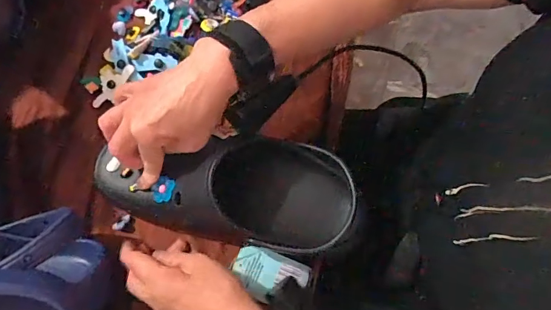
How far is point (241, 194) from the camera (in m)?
0.37
